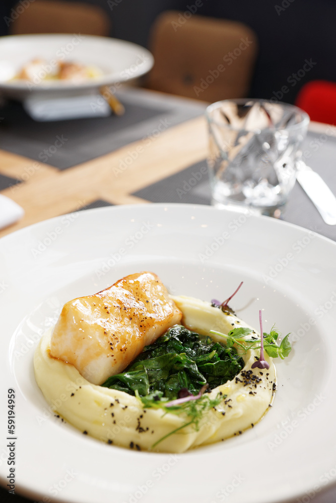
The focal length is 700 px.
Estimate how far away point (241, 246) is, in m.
0.513
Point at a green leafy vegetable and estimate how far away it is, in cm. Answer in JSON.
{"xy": [178, 366], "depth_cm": 42.6}
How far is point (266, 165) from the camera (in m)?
0.593
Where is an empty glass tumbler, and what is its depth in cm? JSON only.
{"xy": [254, 153], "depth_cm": 58.8}
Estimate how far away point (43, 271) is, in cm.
47.8
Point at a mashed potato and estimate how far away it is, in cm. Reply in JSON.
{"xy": [154, 423], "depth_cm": 38.3}
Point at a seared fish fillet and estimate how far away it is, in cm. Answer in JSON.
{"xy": [113, 325], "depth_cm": 42.6}
